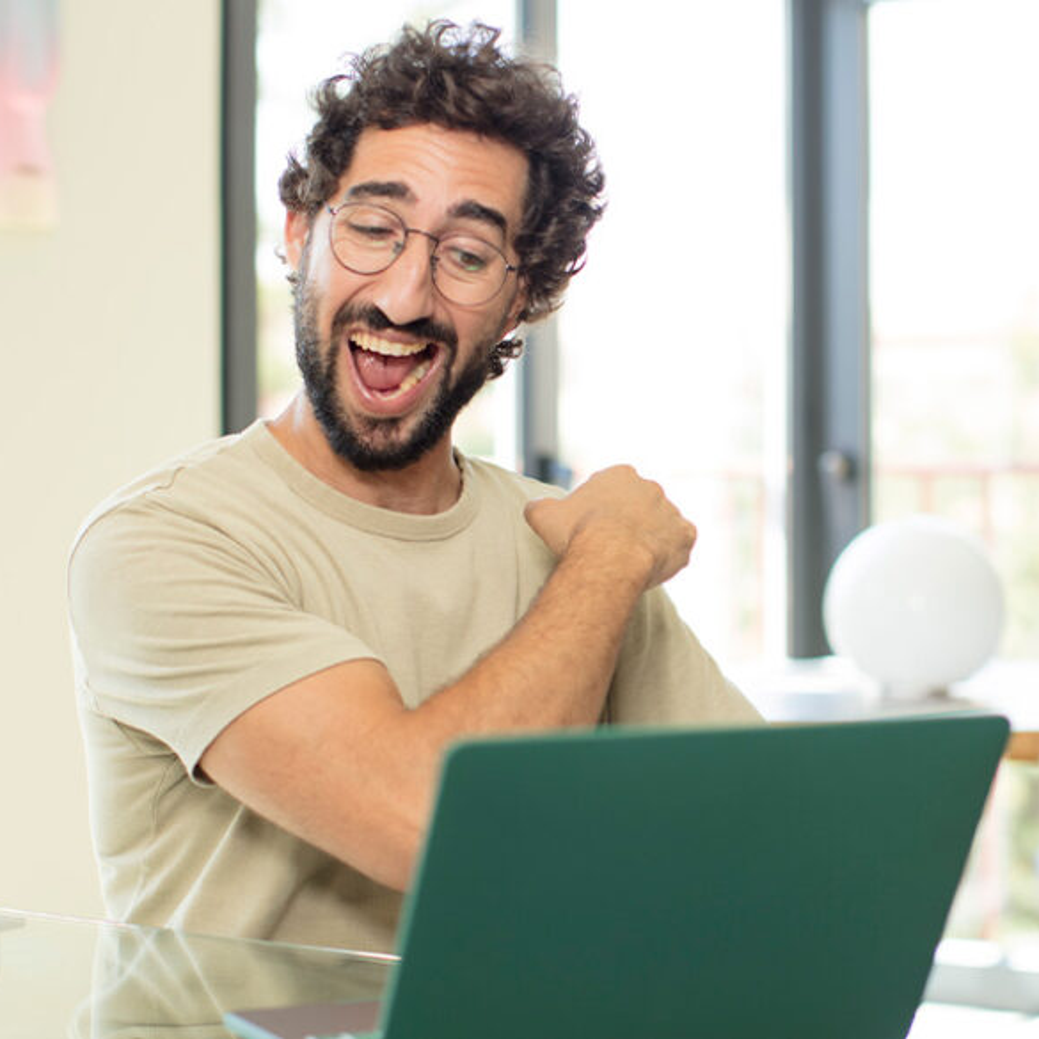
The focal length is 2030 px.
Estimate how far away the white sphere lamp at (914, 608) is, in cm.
275.8
